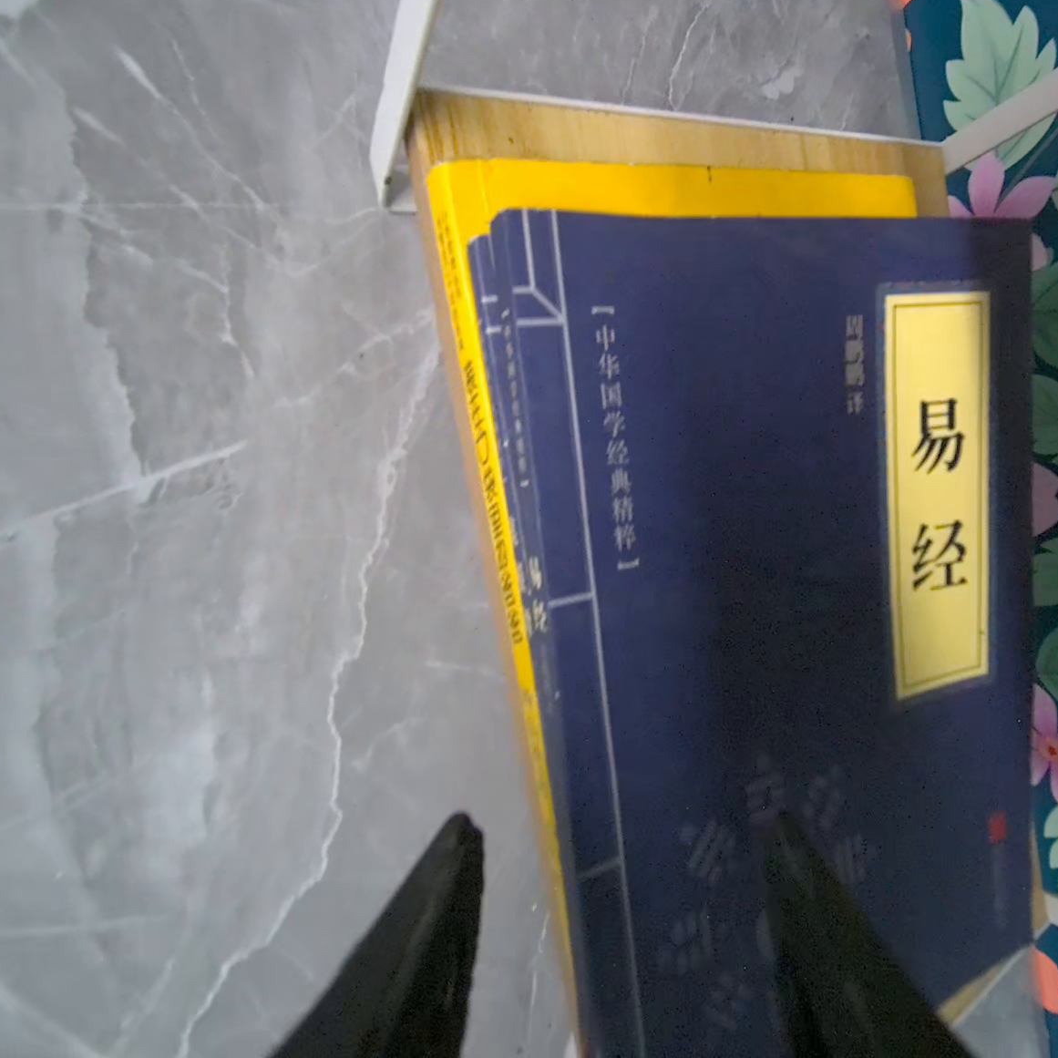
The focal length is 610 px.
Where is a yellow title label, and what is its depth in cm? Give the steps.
Location: (937, 326)
Edge pixels: (937, 293), (937, 688)
Size in the image = 688 − 293 = 395 px
Physical size ≈ 9.2 cm
Distance = focal length × physical size ÷ size in the image = 610 × 9.2 ÷ 395 = 14.2 cm
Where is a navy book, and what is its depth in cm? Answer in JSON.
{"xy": [761, 387], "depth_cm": 13.5}
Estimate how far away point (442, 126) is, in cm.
13.9
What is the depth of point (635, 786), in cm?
12.4
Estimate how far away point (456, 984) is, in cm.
7.7
